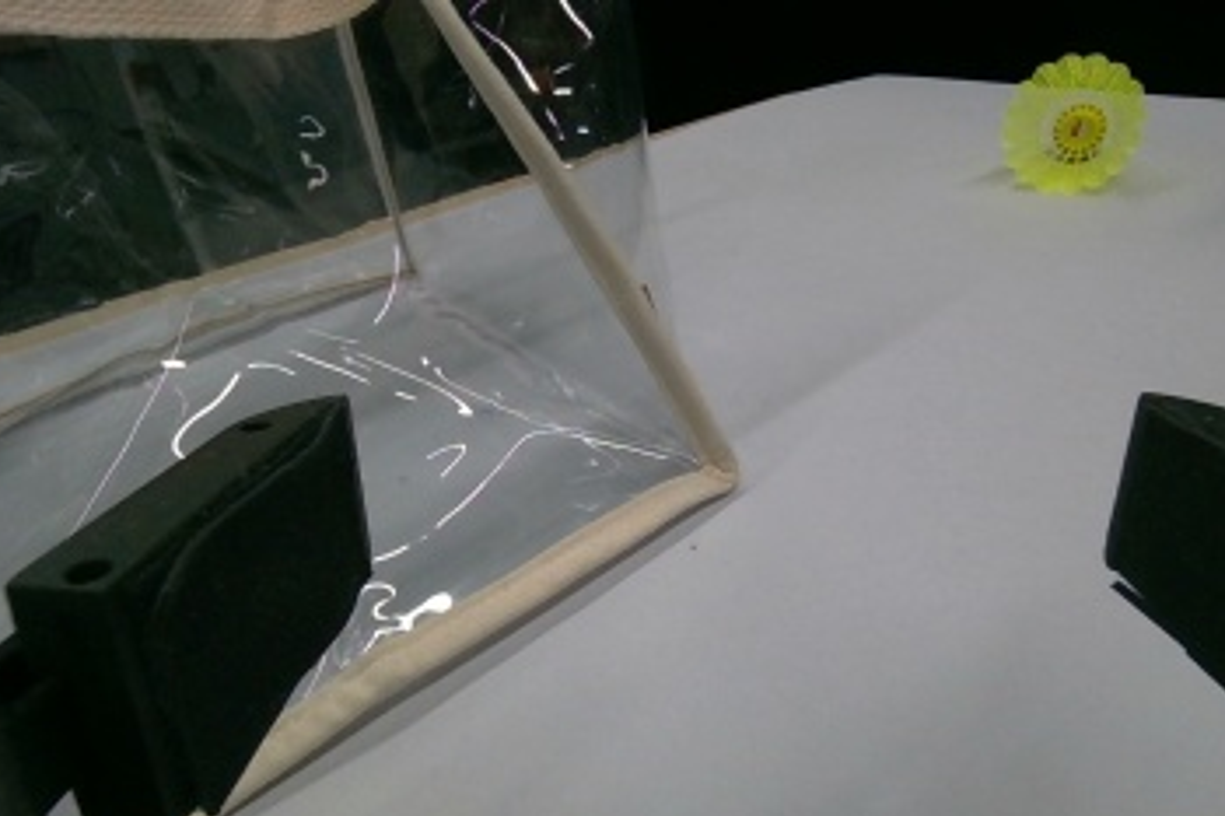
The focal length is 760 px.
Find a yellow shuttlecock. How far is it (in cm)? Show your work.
Location: (1076, 113)
Endpoints: (1072, 57), (1072, 190)
Apparent size = 190 - 57 = 133 px
Real size ≈ 6.4 cm
Depth = focal length × real size / apparent size = 760 × 6.4 / 133 = 36.6 cm
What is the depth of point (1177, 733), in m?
0.144
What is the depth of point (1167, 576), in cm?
7.8
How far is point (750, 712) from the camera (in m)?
0.157
